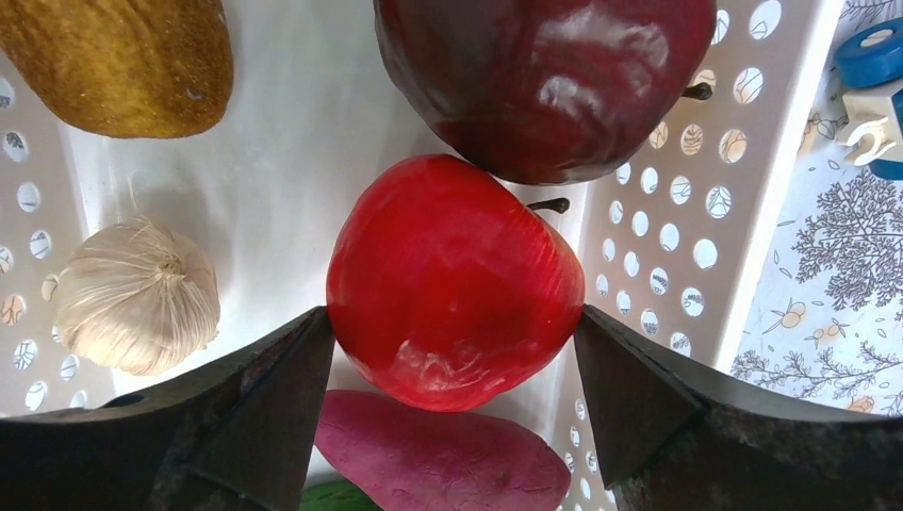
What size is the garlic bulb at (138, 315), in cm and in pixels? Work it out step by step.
Actual size ≈ 5.1 cm
Edge pixels: (138, 217), (138, 374)
Size in pixels = 374 - 217 = 157 px
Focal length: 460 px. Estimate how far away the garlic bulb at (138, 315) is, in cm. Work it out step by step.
Depth = focal length * actual size / size in pixels = 460 * 5.1 / 157 = 14.9 cm
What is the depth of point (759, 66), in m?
0.110
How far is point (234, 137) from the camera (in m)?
0.161
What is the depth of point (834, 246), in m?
0.225
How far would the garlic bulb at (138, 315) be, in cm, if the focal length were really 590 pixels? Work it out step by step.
Depth = focal length * actual size / size in pixels = 590 * 5.1 / 157 = 19.2 cm
